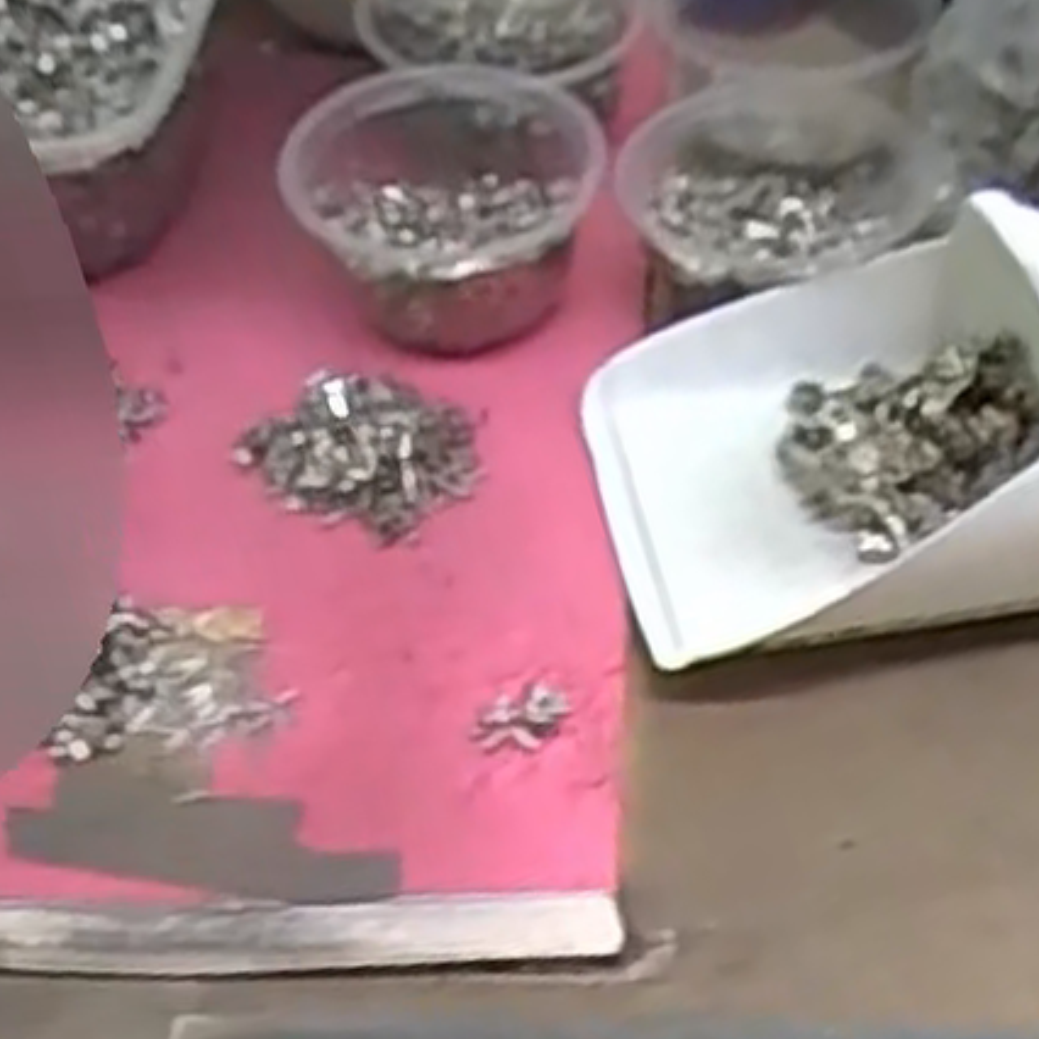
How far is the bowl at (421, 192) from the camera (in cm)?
67.8
